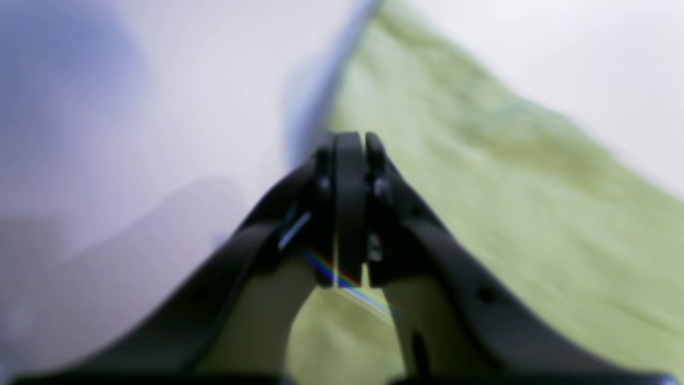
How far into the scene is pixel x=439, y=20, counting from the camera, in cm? about 22.8 cm
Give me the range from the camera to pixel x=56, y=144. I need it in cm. about 18.1 cm
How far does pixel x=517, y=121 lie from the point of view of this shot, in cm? about 23.6 cm
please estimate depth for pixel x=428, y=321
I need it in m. about 0.075 m
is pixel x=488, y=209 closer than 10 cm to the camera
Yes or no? no
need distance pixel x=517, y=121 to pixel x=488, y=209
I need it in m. about 0.063 m
